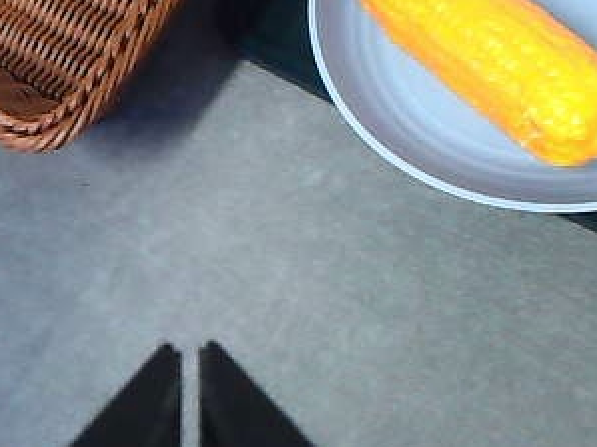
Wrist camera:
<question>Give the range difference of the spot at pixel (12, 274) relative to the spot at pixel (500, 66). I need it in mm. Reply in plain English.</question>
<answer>The range offset of the spot at pixel (12, 274) beyond the spot at pixel (500, 66) is 85 millimetres.</answer>
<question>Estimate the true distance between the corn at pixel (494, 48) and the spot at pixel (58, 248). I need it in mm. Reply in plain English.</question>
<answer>The spot at pixel (58, 248) lies at a distance from the corn at pixel (494, 48) of about 220 millimetres.</answer>
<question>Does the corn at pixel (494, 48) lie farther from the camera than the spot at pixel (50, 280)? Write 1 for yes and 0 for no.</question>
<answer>0</answer>
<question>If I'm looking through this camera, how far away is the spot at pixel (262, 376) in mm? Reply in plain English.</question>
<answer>Along the camera's viewing axis, the spot at pixel (262, 376) is 386 millimetres out.</answer>
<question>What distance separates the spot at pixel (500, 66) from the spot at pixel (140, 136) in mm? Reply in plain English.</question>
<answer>Measured in 3D, the distance from the spot at pixel (500, 66) to the spot at pixel (140, 136) is 177 millimetres.</answer>
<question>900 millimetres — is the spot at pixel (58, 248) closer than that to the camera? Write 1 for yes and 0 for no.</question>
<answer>1</answer>
